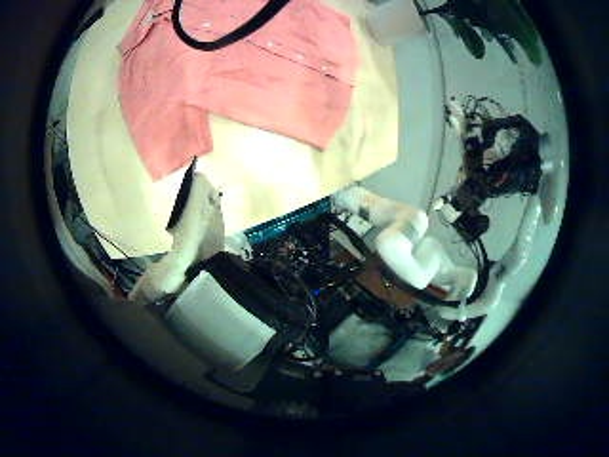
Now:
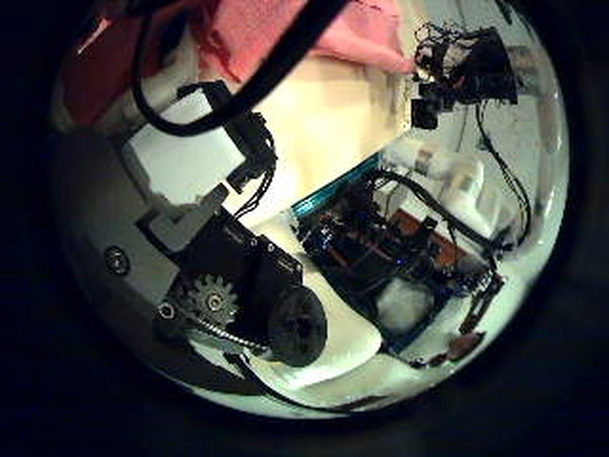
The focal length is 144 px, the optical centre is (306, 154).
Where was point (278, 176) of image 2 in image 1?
[228, 208]
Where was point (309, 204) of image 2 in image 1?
[260, 236]
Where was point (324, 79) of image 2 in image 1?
[264, 145]
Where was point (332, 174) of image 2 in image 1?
[273, 213]
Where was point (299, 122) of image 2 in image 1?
[244, 175]
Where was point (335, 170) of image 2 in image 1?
[276, 210]
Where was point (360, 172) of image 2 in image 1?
[311, 214]
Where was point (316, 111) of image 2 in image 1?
[257, 167]
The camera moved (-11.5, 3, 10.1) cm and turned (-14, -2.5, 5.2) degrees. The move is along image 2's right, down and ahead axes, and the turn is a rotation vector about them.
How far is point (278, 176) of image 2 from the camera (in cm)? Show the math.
Match in image 1: (228, 208)
Lens distortion: too large to triangulate
Estimated depth ≈ 23.0 cm
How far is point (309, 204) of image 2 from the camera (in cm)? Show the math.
Match in image 1: (260, 236)
Lens distortion: too large to triangulate
Estimated depth ≈ 36.4 cm
